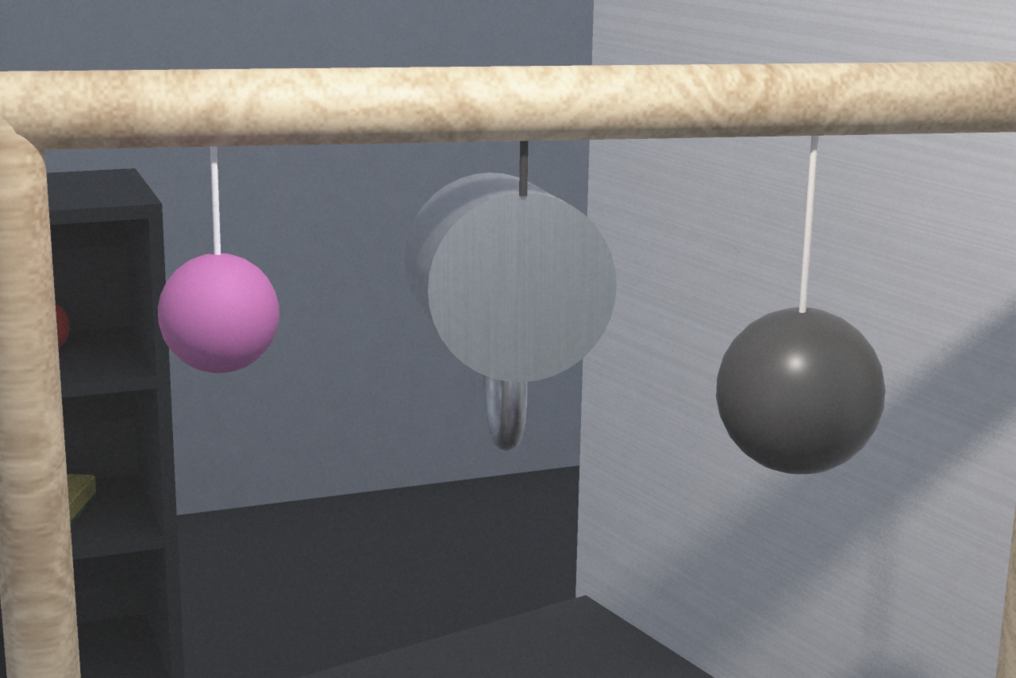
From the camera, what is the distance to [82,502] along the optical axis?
1902 mm

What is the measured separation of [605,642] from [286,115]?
616mm

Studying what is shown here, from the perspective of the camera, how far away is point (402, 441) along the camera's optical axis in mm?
3492

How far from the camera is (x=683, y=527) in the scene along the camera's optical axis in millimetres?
1055

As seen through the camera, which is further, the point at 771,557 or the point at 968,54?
the point at 771,557

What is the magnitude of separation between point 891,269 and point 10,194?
48.5cm

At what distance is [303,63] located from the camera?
10.467ft

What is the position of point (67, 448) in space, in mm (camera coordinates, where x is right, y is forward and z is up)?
(-530, 1985, -132)

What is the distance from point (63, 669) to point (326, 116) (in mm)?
228

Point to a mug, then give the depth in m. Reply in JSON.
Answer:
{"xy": [509, 286], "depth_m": 0.605}

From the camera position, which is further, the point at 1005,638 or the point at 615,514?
the point at 615,514

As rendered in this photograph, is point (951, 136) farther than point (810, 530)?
No

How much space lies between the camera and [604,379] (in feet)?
3.62

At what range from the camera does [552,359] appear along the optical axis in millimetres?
613

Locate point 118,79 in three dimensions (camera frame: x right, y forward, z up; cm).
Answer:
(-13.1, 55.5, 8.7)

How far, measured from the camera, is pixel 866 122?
0.60m

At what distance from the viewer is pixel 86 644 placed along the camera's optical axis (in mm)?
2003

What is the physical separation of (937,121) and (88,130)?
0.997 ft
